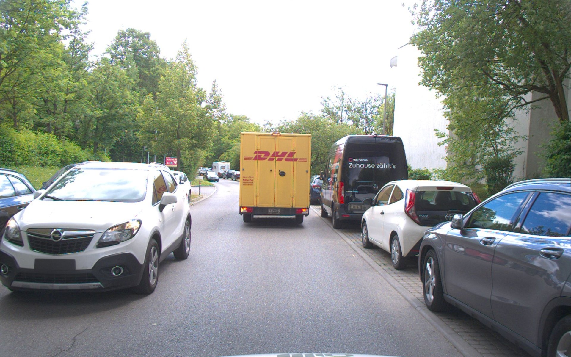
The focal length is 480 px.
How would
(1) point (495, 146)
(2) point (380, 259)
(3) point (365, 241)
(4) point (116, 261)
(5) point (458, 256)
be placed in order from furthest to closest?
1. (1) point (495, 146)
2. (3) point (365, 241)
3. (2) point (380, 259)
4. (4) point (116, 261)
5. (5) point (458, 256)

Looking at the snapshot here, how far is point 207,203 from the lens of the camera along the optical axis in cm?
2471

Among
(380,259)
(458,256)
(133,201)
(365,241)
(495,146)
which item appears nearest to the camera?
(458,256)

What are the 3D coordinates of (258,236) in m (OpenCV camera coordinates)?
(-0.79, 1.46, 12.08)

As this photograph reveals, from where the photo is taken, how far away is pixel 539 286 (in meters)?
3.43

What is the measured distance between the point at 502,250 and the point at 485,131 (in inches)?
560

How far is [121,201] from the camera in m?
6.61

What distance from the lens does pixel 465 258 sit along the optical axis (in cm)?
476

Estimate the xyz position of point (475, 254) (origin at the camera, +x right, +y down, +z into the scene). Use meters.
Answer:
(1.73, 0.70, 4.49)

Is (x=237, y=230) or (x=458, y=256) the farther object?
(x=237, y=230)

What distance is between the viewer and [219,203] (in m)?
24.7

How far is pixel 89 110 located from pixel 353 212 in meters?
21.5

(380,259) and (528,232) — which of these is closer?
(528,232)

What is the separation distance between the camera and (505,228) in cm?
423

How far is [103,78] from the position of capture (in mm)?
28216

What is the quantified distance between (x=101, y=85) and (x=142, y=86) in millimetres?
19498

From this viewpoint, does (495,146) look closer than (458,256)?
No

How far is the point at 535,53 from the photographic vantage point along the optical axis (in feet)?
40.2

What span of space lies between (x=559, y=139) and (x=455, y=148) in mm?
7183

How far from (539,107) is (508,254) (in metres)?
12.2

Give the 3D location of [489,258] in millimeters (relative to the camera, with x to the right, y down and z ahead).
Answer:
(1751, 698, 4218)

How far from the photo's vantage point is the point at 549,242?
11.6ft

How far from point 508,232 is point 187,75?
76.4ft
